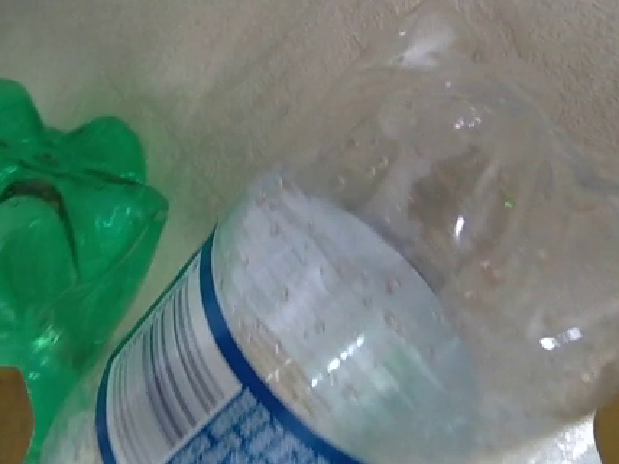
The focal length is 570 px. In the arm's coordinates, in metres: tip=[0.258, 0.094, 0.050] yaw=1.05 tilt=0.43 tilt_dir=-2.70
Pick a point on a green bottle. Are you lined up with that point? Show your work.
Green bottle: at (18, 227)
Where the gripper would land: (313, 397)
Gap right in the picture ≈ -0.065 m
Gap up in the picture ≈ 0.021 m
Picture right, in the arm's axes = (cos(yaw), sin(yaw)) = (cos(1.05), sin(1.05)) = (0.498, 0.867)
Picture up, in the arm's axes = (-sin(yaw), cos(yaw)) = (-0.867, 0.498)
Move = gap right × picture right + gap up × picture up = -0.065 × (0.498, 0.867) + 0.021 × (-0.867, 0.498) = (-0.051, -0.046) m
New position = tip + move = (0.258, 0.094) + (-0.051, -0.046) = (0.207, 0.048) m
Distance to move = √((-0.051)² + (-0.046)²) = 0.069 m
Lined up (within 0.02 m)? 0.069 ≥ 0.02, so no
